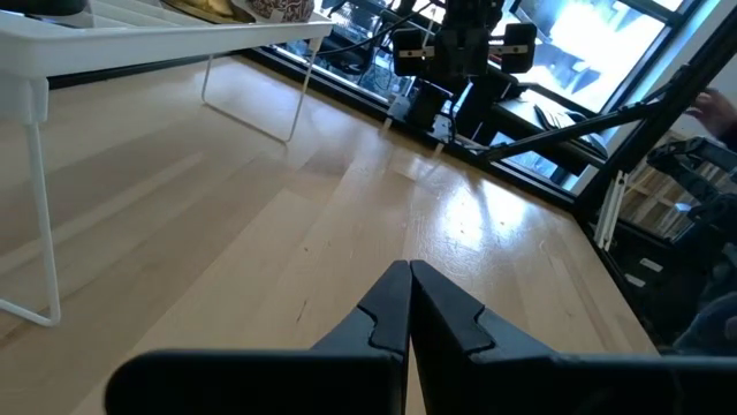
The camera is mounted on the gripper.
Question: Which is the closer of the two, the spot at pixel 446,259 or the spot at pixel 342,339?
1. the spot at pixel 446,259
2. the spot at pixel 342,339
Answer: 2. the spot at pixel 342,339

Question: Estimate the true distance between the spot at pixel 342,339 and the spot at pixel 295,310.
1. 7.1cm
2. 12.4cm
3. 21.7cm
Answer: 3. 21.7cm

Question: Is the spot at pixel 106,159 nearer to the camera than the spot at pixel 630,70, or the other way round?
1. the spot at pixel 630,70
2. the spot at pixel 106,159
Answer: 2. the spot at pixel 106,159

